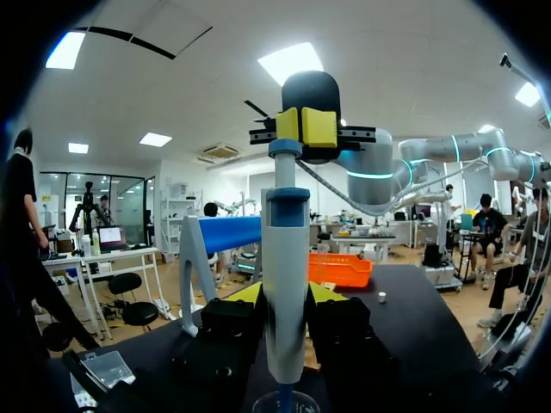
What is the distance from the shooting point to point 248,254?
9.940 feet

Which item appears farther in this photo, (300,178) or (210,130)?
(300,178)

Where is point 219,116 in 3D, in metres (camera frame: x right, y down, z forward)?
(-1.043, -1.612, 2.534)

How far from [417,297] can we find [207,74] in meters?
2.54

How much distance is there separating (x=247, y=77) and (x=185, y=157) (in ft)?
10.71

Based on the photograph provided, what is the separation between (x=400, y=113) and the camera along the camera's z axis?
7.398 feet

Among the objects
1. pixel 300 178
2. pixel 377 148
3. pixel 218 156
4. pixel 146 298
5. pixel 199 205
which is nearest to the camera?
pixel 377 148

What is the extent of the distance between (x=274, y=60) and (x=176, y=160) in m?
4.09

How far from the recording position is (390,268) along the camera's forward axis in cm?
73.8

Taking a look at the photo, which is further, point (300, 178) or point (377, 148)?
point (300, 178)

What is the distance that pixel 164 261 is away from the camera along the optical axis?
3374 mm

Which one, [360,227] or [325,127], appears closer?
[325,127]

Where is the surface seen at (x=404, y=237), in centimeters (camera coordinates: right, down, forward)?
(342.1, 64.1, 438.4)

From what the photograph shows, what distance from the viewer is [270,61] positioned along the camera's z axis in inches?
54.33

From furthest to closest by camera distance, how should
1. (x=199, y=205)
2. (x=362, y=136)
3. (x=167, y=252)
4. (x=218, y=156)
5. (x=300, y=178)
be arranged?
(x=300, y=178) → (x=199, y=205) → (x=218, y=156) → (x=167, y=252) → (x=362, y=136)

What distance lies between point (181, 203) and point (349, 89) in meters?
4.66

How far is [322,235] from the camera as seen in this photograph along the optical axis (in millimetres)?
3593

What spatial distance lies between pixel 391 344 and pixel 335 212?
5276 millimetres

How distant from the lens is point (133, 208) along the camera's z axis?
416.9 centimetres

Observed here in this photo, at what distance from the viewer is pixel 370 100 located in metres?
2.09

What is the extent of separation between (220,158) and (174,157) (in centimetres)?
132.0

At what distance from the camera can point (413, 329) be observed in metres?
0.28

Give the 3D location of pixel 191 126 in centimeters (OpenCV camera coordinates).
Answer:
(-165.8, -159.0, 269.8)
